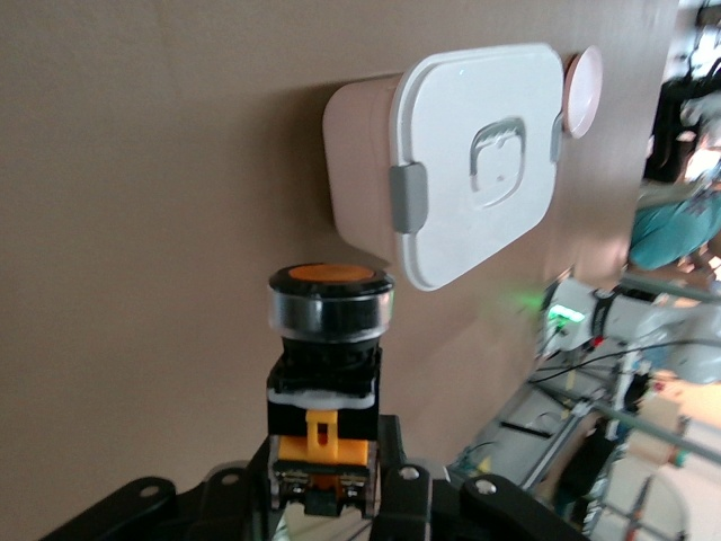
**90 centimeters — is point (100, 318) closer than that to the camera?**
yes

**Which has the lower depth value, point (399, 458) or point (557, 88)? Reply in plain English.**
The closer one is point (399, 458).

**What's the as-the-crow-flies distance from point (78, 54) to point (260, 356)? Reply in plain English.**
~33.9 centimeters

**Please tell me the depth of point (78, 54) as seen from the camera. Reply in plain English.**
I'd estimate 32.4 centimeters.

**Tell me which of point (127, 463) and point (260, 356) sits nearer to the lens. Reply in plain English.**
Point (127, 463) is closest.

**I'm checking: point (406, 382) further than 33 centimeters from the camera?**
yes

**How much distance lies between point (557, 88) and point (399, 458), point to point? Reply in plain English.**
Somewhere around 56.4 centimeters.

